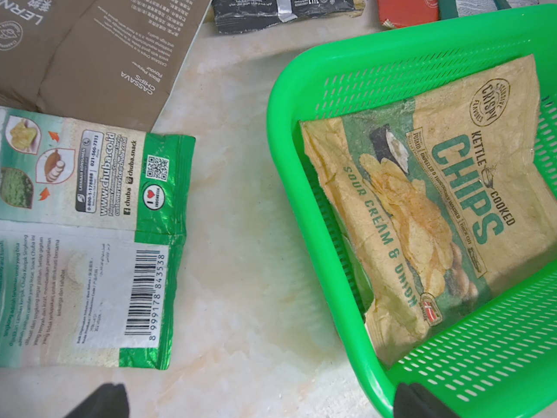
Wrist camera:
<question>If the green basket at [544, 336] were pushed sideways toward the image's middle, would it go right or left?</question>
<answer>Left.</answer>
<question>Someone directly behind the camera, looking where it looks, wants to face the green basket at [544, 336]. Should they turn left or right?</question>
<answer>Right.</answer>
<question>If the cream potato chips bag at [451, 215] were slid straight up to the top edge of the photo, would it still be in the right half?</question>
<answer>Yes.</answer>
